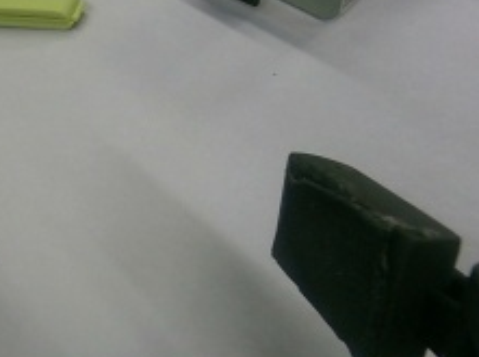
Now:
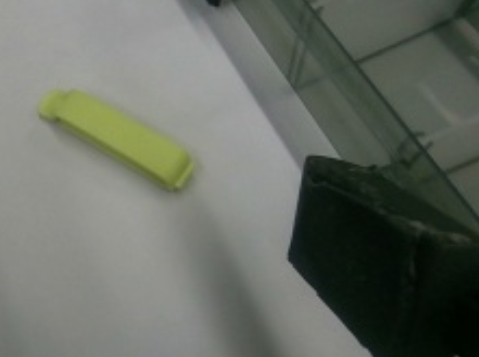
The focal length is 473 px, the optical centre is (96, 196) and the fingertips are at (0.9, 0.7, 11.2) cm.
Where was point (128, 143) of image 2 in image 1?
[26, 2]
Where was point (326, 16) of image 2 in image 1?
out of view
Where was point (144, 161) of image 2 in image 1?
[43, 7]
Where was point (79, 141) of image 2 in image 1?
out of view
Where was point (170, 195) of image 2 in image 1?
[72, 31]
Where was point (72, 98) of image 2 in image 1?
out of view
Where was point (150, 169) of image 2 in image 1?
[49, 11]
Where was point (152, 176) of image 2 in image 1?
[53, 19]
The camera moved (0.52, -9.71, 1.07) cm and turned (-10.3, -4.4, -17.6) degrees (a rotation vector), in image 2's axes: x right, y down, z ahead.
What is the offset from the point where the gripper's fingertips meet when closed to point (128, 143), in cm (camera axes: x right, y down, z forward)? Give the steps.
Same point in image 1: (26, 2)
Lens distortion: small
With the camera's turn undone = (26, 2) rotated by (10.3, 4.4, 17.6) degrees = (139, -112)
Disparity in y = -112 - 143 = -255 px
Pixels from centre = -112 - 196 = -308 px
Depth = (focal length · move down - pixels from centre · move ahead) / disparity = (473 · (-9.71) - (-308) · 1.07) / (-255) = (-4592.83 - (-329.56)) / (-255) = -4263.27 / (-255) = 16.7 cm
Right of the camera = (x - centre x) · depth / focal length = (128 - 96) · 16.7 / 473 = 1.1 cm
Down from the camera = (y - centre y) · depth / focal length = (143 - 196) · 16.7 / 473 = -1.9 cm
Offset = (right, down, depth) - fingertips = (1.1, -1.9, 16.7) - (0.9, 0.7, 11.2) = (0.2, -2.6, 5.5) cm
Between the fingers? no
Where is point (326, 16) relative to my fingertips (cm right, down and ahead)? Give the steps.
Same point in image 1: out of view, so can't triangulate
Estimated depth ≈ 13.7 cm
Right of the camera = (x - centre x) · depth / focal length = (326 - 96) · 13.7 / 473 = 6.7 cm
Down from the camera = (y - centre y) · depth / focal length = (16 - 196) · 13.7 / 473 = -5.2 cm
Offset = (right, down, depth) - fingertips = (6.7, -5.2, 13.7) - (0.9, 0.7, 11.2) = (5.8, -5.9, 2.5) cm
Between the fingers? no
